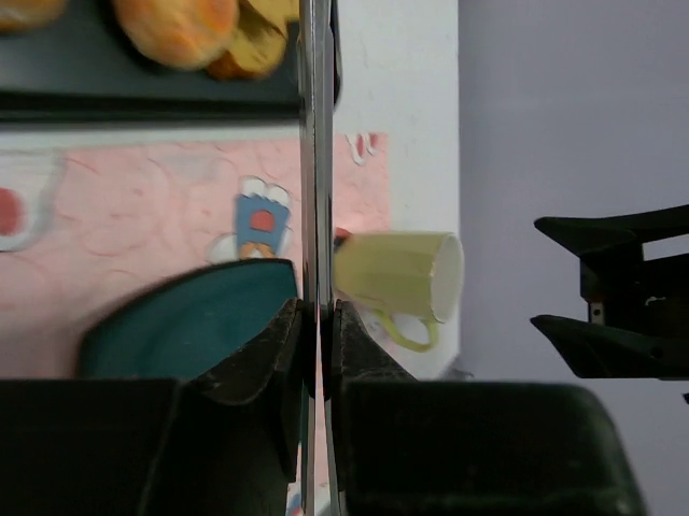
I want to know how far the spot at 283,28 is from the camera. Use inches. 10.9 inches.
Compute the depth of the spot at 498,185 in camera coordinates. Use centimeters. 72.2 centimeters.
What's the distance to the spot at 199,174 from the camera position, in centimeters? 28.8 centimeters.
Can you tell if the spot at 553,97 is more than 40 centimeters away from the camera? Yes.
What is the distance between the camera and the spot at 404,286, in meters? 0.368 meters.
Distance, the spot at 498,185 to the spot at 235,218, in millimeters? 547 millimeters.
